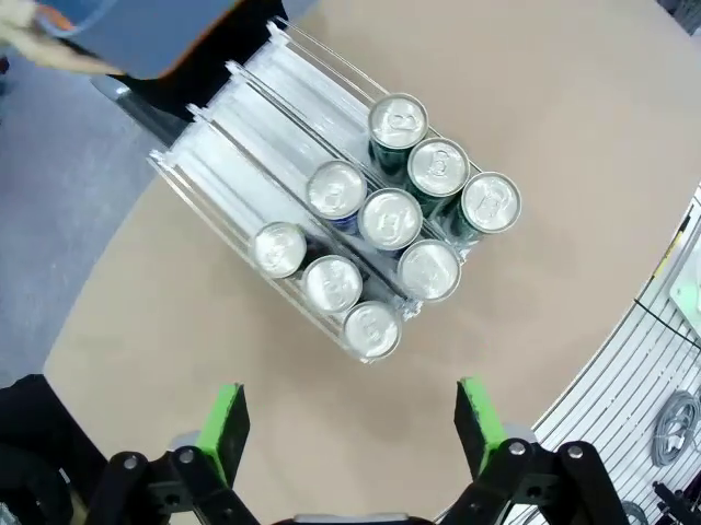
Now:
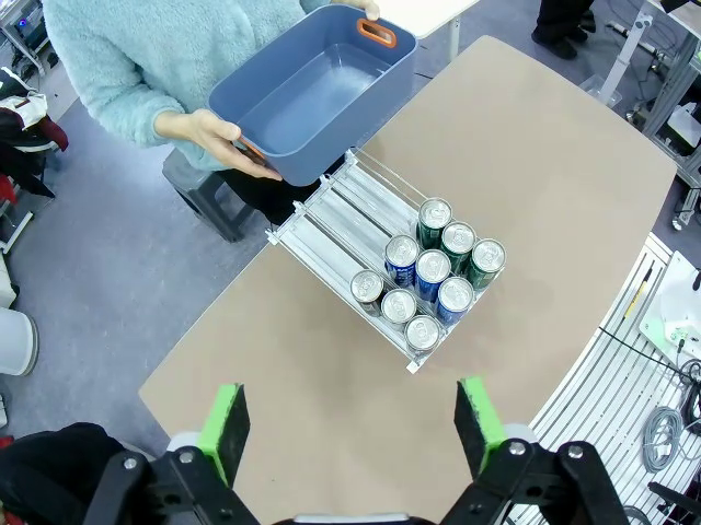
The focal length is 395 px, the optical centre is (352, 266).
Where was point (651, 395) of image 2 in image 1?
[671, 377]
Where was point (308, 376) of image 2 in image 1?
[220, 361]
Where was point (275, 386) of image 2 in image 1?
[180, 372]
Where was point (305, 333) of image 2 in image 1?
[212, 299]
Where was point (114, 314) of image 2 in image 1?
[58, 243]
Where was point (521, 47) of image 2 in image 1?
out of view
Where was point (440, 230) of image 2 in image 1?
[407, 152]
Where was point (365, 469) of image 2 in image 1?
[303, 482]
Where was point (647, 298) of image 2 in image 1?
[682, 253]
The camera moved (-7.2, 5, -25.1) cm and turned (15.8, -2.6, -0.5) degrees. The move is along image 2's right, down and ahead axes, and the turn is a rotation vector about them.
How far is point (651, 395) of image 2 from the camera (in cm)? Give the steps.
In image 1: (671, 377)
Lens distortion: too large to triangulate
Estimated depth ≈ 69.0 cm
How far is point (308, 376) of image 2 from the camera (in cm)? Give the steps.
In image 1: (220, 361)
Lens distortion: too large to triangulate
Estimated depth ≈ 68.7 cm
